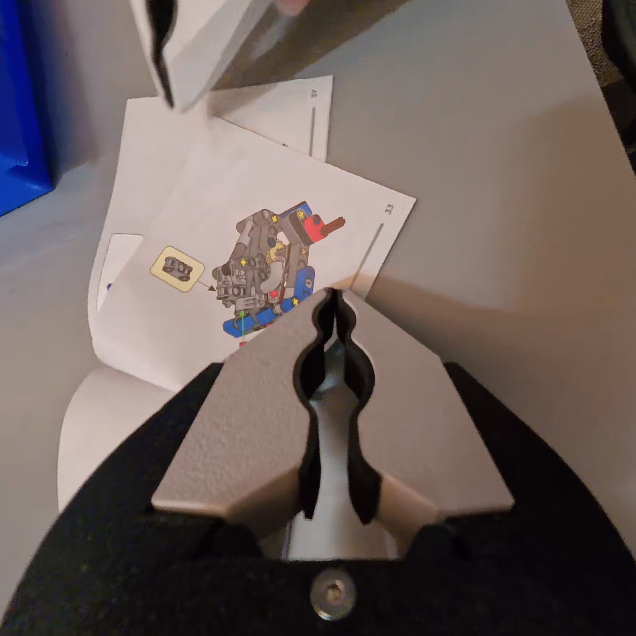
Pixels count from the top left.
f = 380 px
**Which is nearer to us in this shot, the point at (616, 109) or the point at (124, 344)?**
the point at (124, 344)

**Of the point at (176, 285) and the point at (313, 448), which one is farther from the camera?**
the point at (176, 285)

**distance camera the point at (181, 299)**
171 mm

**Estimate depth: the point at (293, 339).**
106 mm

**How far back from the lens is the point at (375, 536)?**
142 mm

